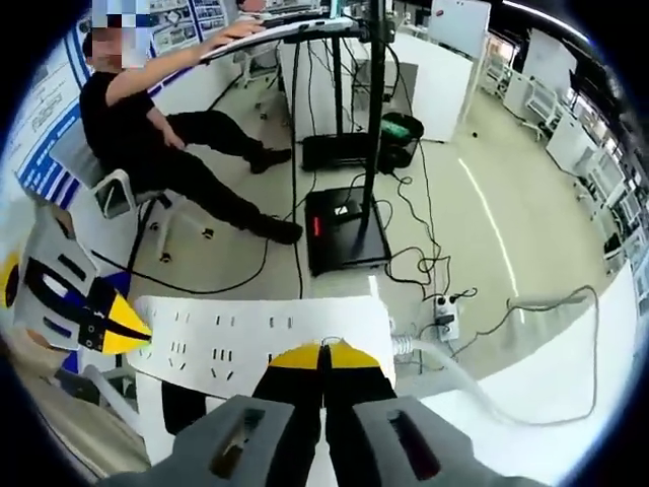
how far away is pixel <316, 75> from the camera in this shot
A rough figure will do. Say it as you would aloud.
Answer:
ninety-six centimetres
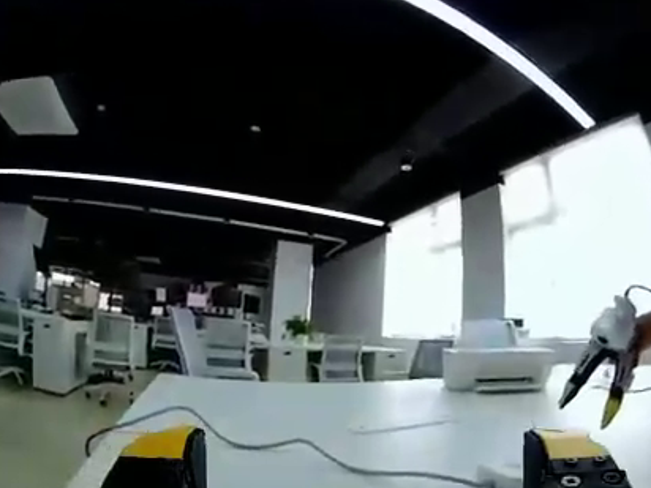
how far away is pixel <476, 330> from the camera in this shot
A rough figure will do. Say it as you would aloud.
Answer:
one hundred thirty-three centimetres
